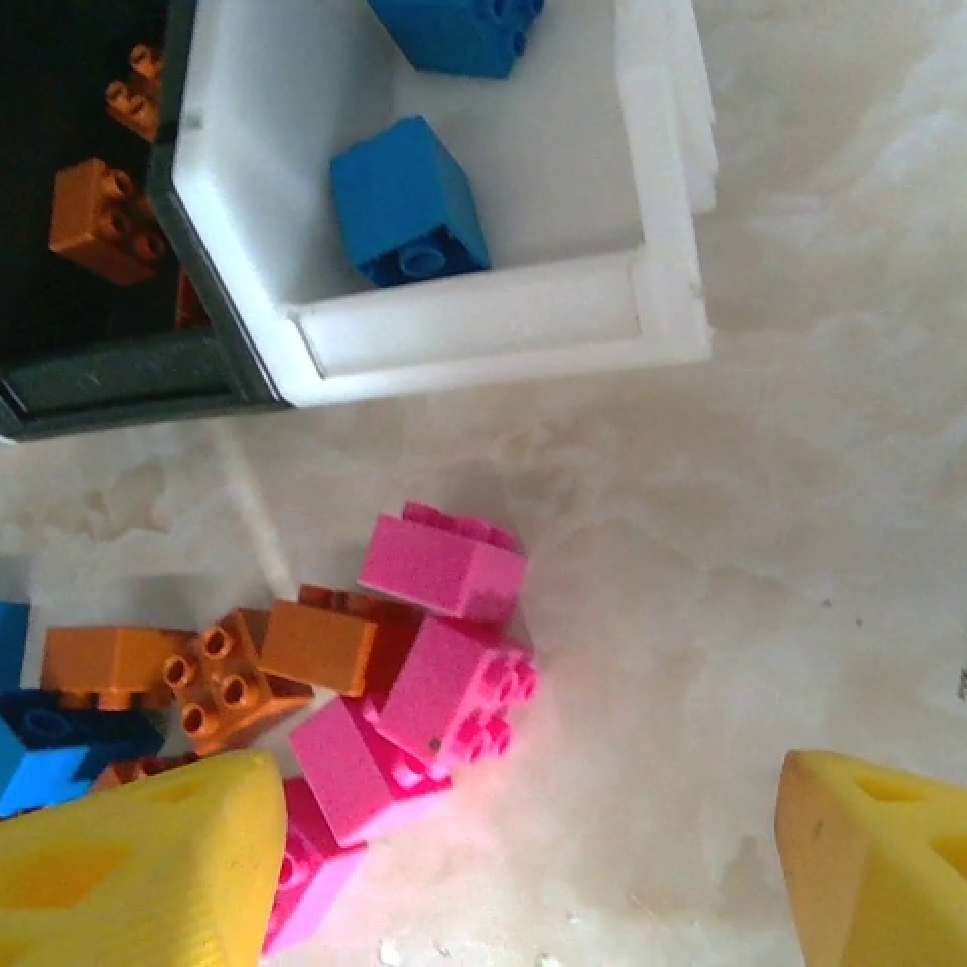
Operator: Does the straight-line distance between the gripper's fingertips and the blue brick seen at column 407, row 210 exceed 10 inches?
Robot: No.
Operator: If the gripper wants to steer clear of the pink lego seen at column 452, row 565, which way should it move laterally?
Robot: Right.
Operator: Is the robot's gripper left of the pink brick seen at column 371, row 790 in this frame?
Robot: No.
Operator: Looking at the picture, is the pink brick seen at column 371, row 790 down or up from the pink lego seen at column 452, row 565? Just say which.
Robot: Down.
